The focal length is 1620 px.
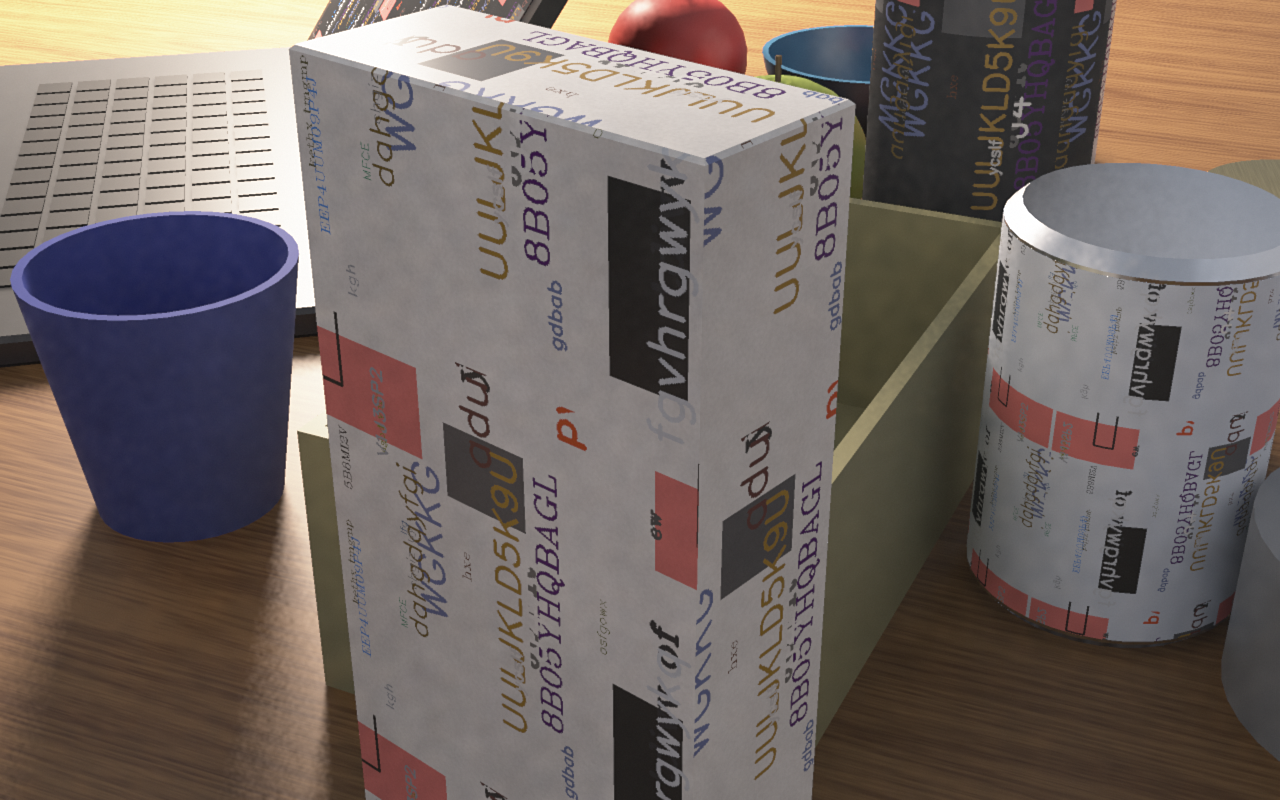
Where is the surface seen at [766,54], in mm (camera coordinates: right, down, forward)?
(61, -167, 782)

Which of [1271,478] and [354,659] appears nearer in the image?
[354,659]

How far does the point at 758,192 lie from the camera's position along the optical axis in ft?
0.794

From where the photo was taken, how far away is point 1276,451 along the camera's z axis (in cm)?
51.6

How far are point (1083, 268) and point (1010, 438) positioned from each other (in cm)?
5.4

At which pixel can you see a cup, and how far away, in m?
(171, 379), 0.437 m

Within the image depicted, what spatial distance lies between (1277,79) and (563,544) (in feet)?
2.365

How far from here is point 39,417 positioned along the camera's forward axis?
537 millimetres

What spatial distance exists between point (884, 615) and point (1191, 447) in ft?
0.295

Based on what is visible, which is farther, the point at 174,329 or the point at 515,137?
the point at 174,329

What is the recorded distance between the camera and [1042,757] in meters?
0.386

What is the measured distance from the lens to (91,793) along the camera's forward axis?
14.77 inches

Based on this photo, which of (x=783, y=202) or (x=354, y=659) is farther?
(x=354, y=659)

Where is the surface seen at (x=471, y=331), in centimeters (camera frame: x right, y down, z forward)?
(-2.9, -1.2, 27.8)

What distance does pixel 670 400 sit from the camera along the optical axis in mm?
252

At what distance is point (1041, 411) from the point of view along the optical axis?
1.321ft

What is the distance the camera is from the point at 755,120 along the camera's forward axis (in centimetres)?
24.5

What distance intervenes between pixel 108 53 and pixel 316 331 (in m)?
0.418
